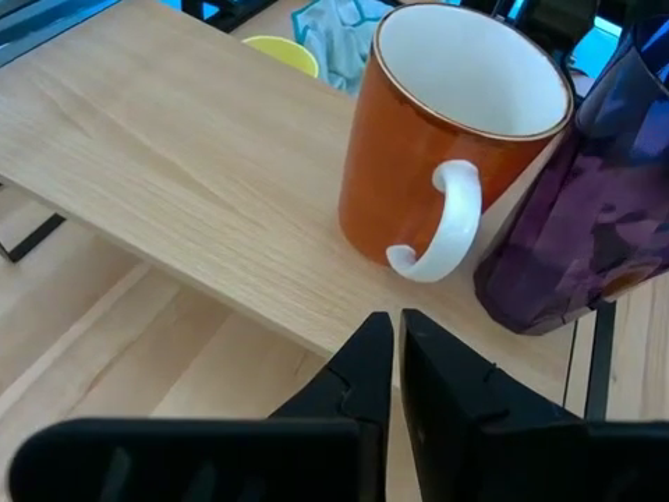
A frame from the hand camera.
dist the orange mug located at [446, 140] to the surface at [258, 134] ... 17.2 cm.
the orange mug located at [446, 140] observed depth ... 17.9 cm.
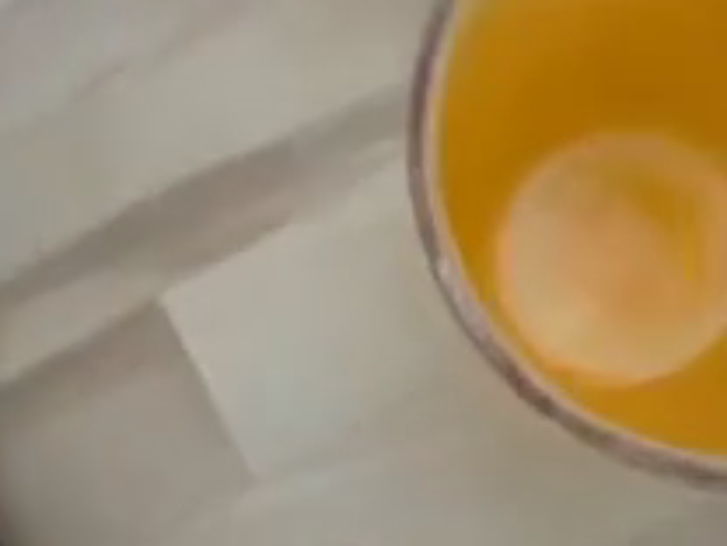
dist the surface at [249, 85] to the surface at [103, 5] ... 4.0 cm.
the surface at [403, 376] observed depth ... 25.1 cm.
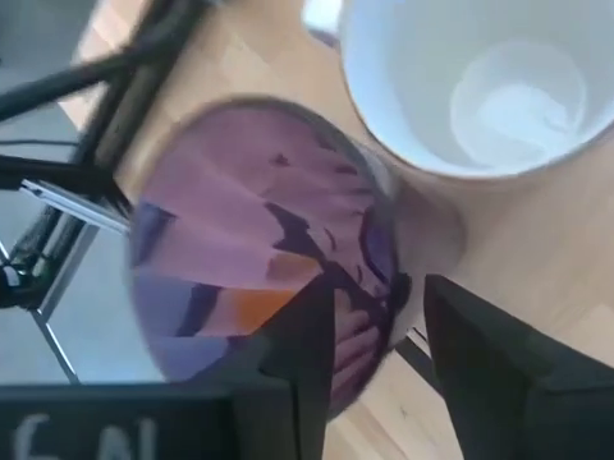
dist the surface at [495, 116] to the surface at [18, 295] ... 75.3 cm.
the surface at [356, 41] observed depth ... 14.3 cm.
